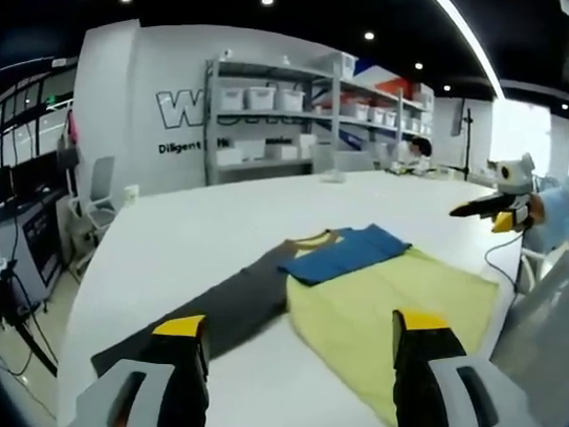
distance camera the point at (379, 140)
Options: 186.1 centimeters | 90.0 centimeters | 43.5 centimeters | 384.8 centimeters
384.8 centimeters
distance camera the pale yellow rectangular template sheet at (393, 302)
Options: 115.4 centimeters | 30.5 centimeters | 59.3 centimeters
30.5 centimeters
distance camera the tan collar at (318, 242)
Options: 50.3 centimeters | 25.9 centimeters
50.3 centimeters
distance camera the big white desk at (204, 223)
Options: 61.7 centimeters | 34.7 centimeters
61.7 centimeters
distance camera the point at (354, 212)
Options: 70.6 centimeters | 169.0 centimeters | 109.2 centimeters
70.6 centimeters
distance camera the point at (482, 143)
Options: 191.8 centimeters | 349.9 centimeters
349.9 centimeters
